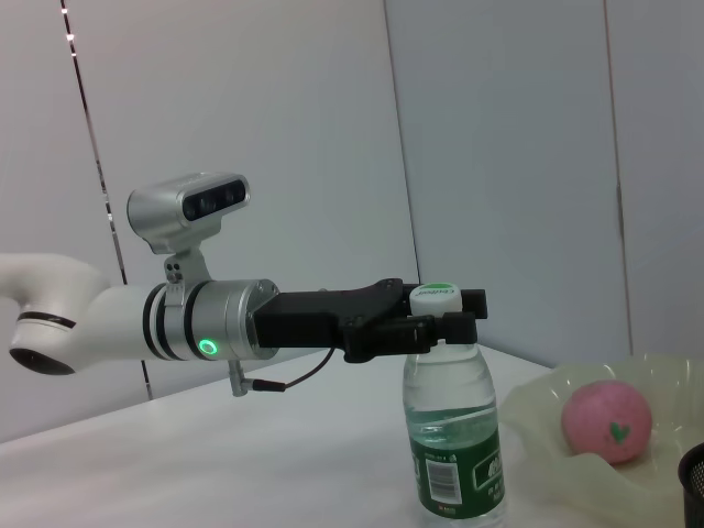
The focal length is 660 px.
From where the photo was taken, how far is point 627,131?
58.9 centimetres

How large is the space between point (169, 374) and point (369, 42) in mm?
516

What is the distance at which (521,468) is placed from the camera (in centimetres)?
54.6

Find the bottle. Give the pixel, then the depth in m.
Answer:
[450,441], 0.431 m

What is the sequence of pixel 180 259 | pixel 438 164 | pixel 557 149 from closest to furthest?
1. pixel 180 259
2. pixel 557 149
3. pixel 438 164

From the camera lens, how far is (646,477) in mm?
499

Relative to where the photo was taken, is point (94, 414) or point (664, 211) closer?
point (664, 211)

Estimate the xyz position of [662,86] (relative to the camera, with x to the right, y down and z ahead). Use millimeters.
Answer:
(247, -146, 548)

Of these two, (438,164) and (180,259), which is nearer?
(180,259)

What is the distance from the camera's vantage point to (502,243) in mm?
795

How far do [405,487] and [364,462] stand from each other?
0.208 feet

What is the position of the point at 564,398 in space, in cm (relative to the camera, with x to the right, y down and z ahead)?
(17.3, 11.2, 56.4)

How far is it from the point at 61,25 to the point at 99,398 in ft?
1.432

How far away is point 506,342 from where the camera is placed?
0.838 m

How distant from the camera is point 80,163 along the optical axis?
78.2 cm

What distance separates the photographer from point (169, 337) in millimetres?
475

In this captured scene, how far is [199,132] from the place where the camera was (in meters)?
0.836

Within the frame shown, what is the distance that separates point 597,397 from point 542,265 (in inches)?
9.42
